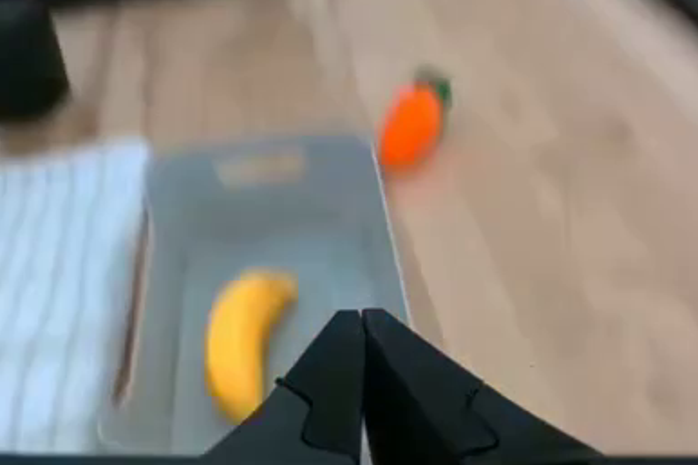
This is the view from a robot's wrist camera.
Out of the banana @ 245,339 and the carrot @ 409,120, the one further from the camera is the carrot.
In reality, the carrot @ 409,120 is 4 cm wide.
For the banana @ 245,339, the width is 4 cm.
